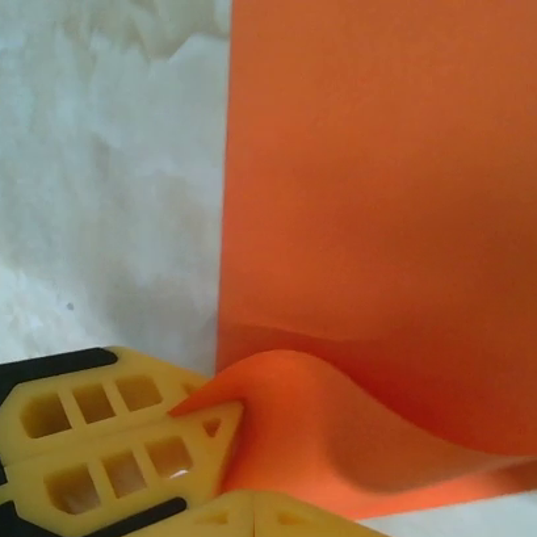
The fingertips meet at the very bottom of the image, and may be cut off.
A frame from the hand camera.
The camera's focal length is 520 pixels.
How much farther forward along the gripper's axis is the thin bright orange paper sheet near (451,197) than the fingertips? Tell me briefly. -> Roughly 2.3 centimetres.
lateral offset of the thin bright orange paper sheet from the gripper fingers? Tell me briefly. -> Around 3.4 centimetres right.
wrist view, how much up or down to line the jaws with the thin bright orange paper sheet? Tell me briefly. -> Estimate: 5.2 centimetres up.
